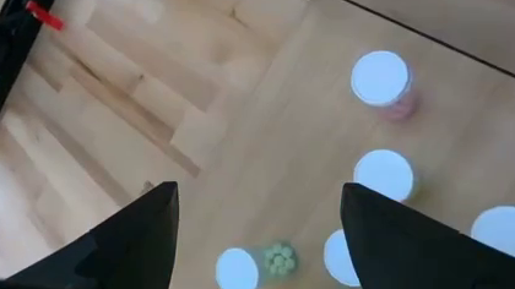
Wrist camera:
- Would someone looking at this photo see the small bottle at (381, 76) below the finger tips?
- No.
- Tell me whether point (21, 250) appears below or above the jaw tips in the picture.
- In the picture, point (21, 250) is below the jaw tips.
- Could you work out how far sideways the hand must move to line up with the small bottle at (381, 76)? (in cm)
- For the small bottle at (381, 76): 6.5cm right.
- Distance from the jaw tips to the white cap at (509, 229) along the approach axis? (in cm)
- Roughly 3.6cm ahead of the tips.
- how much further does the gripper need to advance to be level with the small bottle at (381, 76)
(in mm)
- 91mm.
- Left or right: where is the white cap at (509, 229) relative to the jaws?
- Right!
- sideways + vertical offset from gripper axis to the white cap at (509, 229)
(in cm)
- You'd move 10.2cm right and 3.5cm down.
